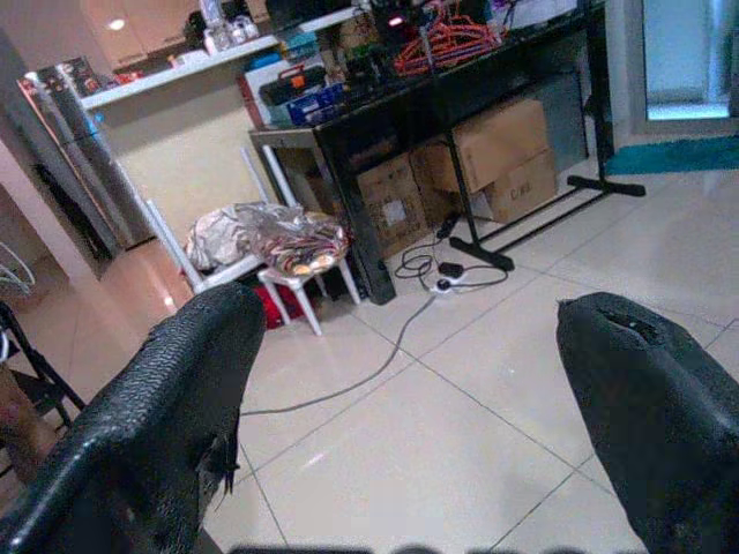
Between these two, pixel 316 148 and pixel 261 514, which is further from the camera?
pixel 316 148

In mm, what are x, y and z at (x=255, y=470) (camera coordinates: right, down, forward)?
(-323, 522, 1266)

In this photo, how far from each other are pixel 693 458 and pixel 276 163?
5.983 feet

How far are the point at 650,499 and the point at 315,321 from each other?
1624 mm

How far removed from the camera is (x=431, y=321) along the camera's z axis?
5.118 ft

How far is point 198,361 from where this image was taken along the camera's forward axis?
0.228ft

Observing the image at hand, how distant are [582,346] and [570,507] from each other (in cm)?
100.5

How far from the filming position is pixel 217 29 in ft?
6.177

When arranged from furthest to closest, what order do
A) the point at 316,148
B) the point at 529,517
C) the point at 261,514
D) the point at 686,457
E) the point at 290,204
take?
the point at 290,204, the point at 316,148, the point at 261,514, the point at 529,517, the point at 686,457

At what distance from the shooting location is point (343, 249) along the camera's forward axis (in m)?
1.623

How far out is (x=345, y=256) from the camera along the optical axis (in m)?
1.734

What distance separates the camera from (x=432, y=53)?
5.009ft

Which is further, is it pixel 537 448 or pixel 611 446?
pixel 537 448

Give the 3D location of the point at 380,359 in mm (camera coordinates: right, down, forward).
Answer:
(14, 261, 1482)

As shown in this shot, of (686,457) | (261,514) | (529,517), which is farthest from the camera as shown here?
(261,514)

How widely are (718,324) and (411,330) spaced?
0.829 m

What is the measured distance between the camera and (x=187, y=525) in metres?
0.066

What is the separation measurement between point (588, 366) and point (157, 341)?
74 millimetres

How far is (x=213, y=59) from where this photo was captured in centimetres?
174.3

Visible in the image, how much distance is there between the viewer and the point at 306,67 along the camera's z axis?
1884 mm

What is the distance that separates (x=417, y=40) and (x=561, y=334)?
1630mm

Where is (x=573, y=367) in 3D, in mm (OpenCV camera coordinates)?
(39, 18, 94)

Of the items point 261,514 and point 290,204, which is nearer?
point 261,514
